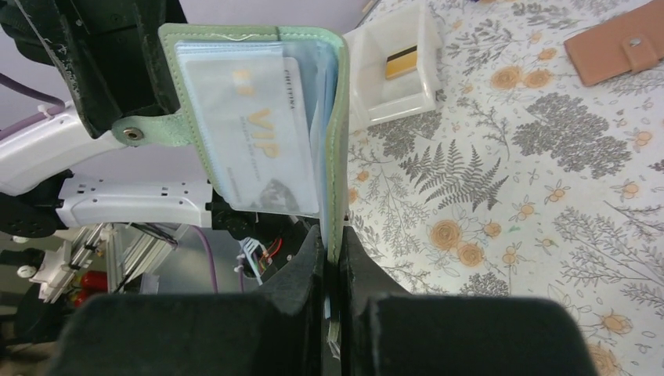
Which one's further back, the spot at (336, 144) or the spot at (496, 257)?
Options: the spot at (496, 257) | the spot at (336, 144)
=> the spot at (496, 257)
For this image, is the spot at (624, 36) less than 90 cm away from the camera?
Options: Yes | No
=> Yes
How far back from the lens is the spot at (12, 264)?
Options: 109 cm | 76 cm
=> 109 cm
